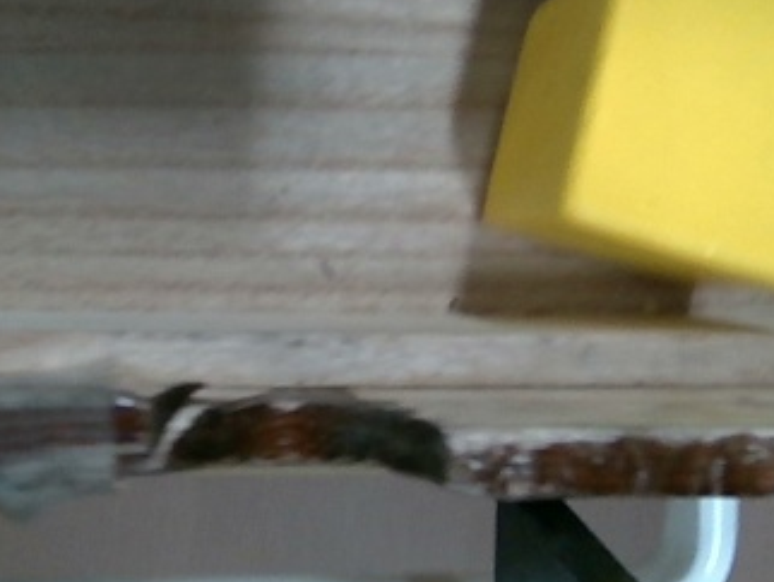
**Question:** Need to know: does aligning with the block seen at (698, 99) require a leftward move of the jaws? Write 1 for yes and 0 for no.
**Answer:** 0

